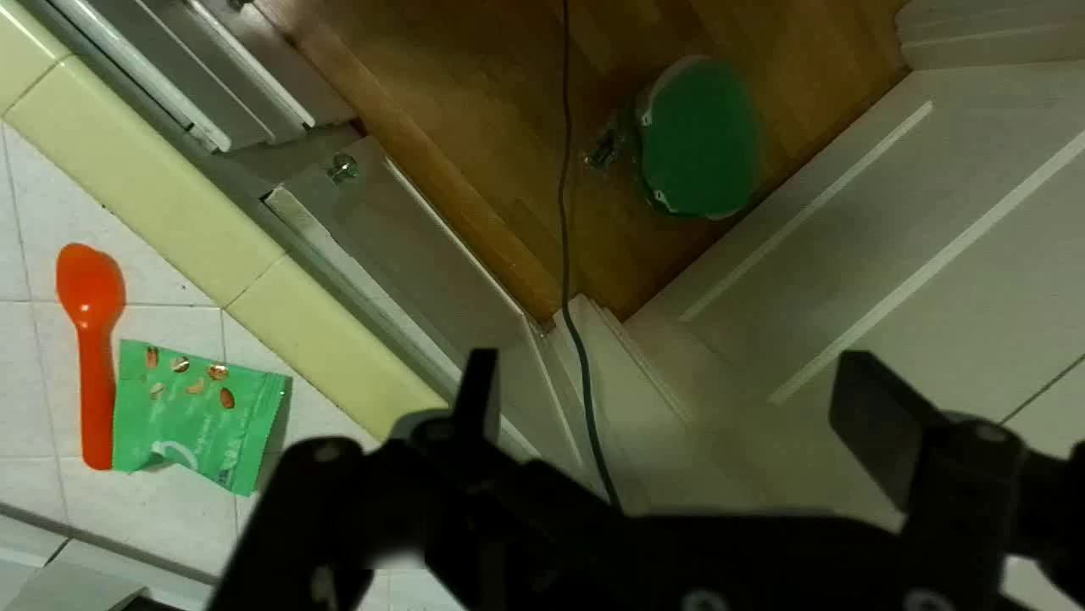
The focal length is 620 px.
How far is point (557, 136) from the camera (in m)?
1.17
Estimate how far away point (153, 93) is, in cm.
38.8
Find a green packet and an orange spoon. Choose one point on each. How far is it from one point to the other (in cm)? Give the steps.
Green packet: at (198, 416), depth ≈ 39.9 cm
Orange spoon: at (94, 366), depth ≈ 39.8 cm
Gap across the image ≈ 7.3 cm
Depth gap = 39.9 − 39.8 = 0.1 cm
Straight-line distance = √(gap across the image² + depth gap²) = √(7.3² + 0.1²) = 7.3 cm
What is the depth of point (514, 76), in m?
1.13
